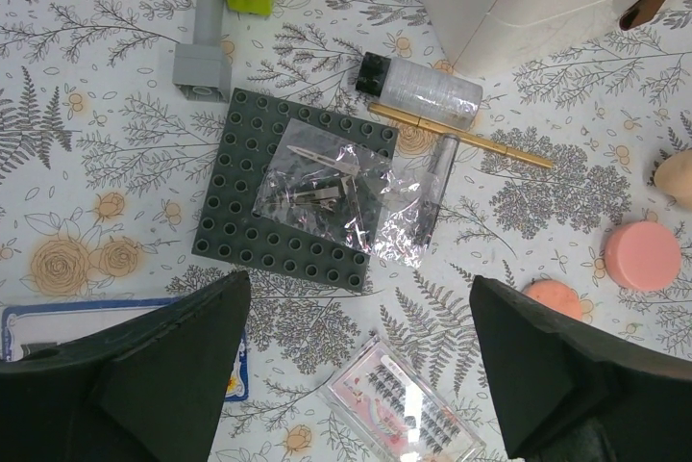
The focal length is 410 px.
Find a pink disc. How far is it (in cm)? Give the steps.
Pixel: (643, 254)
Edge pixels: (605, 256), (680, 256)
Size in pixels = 680 - 605 = 75 px
Real size ~ 5.9 cm
Depth = focal length * real size / size in pixels = 410 * 5.9 / 75 = 32.3 cm
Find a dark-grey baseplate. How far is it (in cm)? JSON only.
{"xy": [238, 238], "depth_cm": 29.7}
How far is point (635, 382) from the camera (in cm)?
6.2
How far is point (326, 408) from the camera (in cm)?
30.8
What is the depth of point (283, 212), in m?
0.293
